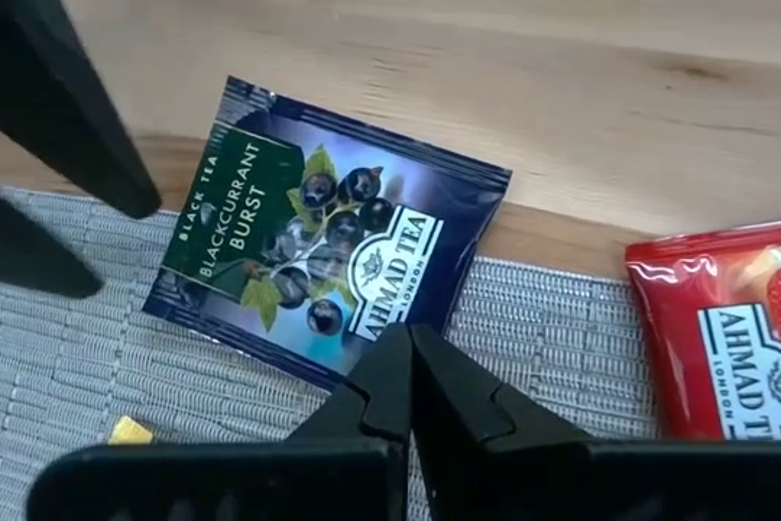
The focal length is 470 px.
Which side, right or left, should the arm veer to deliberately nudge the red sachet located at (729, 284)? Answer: right
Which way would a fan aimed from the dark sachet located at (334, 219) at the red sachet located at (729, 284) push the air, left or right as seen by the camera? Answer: right
